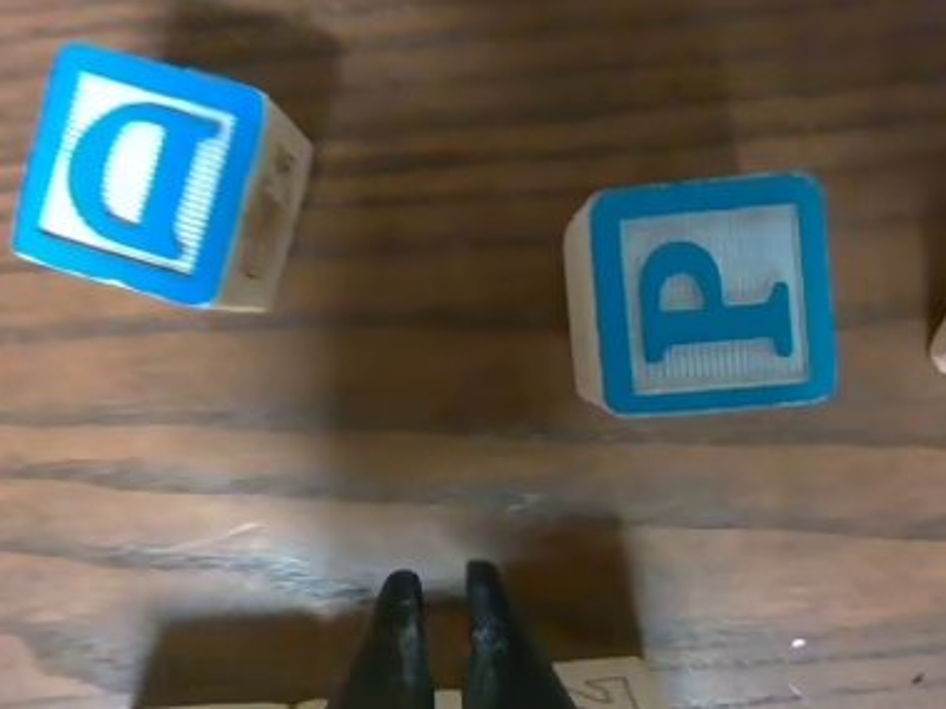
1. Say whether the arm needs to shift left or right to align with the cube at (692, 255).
To bring the tool in line with the cube at (692, 255), nudge it right.
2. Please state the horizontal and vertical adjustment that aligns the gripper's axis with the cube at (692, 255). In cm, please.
The alignment correction needed for the cube at (692, 255) in the gripper's frame is 3.5 cm to the right and 3.8 cm up.
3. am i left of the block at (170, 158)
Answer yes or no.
No
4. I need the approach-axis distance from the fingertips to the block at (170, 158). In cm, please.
For the fingertips to be even with the block at (170, 158), the arm must advance 3.7 cm.
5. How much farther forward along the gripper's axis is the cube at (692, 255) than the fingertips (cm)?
Ignoring sideways offset, the cube at (692, 255) is ahead of the fingertips along the gripper's pointing direction by 2.7 cm.
